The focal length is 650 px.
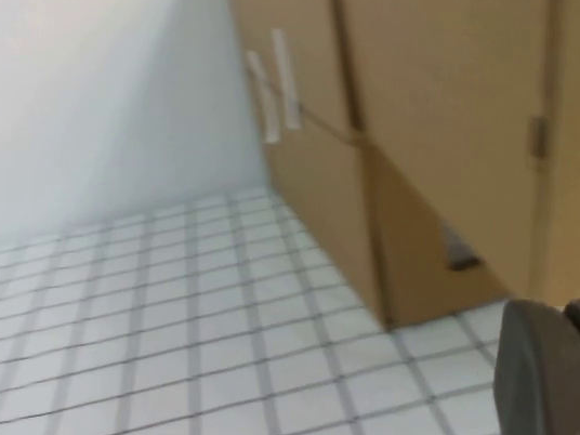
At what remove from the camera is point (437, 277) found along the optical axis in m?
0.45

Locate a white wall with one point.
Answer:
(90, 73)

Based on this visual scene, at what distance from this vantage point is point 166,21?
668mm

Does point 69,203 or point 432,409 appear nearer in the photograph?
point 432,409

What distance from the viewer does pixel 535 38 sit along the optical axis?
194 millimetres

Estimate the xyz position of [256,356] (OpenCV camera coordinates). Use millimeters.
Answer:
(-23, 99, 467)

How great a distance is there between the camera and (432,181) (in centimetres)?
31.3

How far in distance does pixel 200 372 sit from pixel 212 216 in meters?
0.27

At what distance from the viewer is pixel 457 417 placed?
379 mm

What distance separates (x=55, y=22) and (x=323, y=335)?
41.7 cm

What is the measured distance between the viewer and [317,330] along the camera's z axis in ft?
1.58

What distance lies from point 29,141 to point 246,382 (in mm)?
403

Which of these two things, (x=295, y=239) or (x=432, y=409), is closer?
(x=432, y=409)

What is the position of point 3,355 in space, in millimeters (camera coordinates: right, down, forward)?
(-228, 110, 531)

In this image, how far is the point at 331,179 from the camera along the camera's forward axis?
0.48m

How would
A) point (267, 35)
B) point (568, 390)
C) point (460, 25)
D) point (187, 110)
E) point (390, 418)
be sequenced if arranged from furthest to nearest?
point (187, 110), point (267, 35), point (390, 418), point (460, 25), point (568, 390)

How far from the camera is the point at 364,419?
0.39 metres

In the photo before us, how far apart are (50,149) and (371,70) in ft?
1.53
